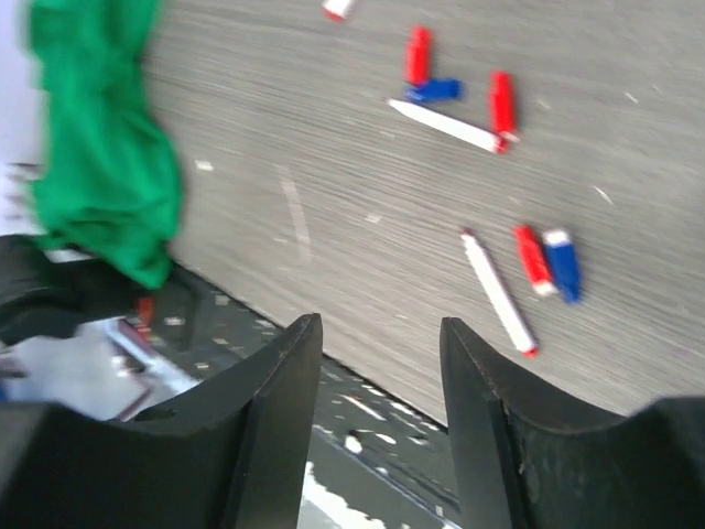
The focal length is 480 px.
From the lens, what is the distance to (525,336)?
0.893 ft

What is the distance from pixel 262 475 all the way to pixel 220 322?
1.264 feet

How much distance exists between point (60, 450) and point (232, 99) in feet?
1.346

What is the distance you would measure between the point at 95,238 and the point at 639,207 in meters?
0.455

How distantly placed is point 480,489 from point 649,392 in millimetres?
216

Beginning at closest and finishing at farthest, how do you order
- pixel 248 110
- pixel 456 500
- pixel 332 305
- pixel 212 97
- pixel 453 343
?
pixel 453 343 < pixel 456 500 < pixel 332 305 < pixel 248 110 < pixel 212 97

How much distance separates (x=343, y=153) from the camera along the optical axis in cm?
34.7

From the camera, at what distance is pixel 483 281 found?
0.291 meters

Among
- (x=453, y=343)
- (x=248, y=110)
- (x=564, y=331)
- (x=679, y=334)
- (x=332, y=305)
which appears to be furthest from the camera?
(x=248, y=110)

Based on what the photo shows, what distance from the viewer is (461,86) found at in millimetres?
286

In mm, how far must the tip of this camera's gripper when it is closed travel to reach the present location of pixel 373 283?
193

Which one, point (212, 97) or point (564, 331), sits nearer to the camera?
point (564, 331)

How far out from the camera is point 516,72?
267 mm

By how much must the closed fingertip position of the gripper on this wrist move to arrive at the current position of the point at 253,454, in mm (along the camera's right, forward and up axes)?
(-23, -76, -9)

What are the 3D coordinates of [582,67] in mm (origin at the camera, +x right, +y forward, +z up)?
(123, 245, 105)

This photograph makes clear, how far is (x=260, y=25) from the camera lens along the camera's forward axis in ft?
1.253

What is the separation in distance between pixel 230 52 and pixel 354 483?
1.193ft

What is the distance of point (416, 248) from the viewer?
31.8cm

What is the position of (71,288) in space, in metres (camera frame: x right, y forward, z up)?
(-0.248, 0.438, -0.021)

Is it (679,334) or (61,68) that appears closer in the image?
(679,334)

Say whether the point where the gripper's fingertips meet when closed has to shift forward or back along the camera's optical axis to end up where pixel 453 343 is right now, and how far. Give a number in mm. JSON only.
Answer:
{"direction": "back", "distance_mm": 33}

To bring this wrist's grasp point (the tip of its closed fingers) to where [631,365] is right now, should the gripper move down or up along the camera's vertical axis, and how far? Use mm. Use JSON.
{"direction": "down", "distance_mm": 35}

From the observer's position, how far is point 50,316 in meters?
0.418

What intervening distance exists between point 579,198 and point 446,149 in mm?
87

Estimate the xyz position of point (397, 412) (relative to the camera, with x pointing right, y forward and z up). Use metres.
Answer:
(0.033, 0.342, -0.107)

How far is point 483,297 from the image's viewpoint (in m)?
0.294
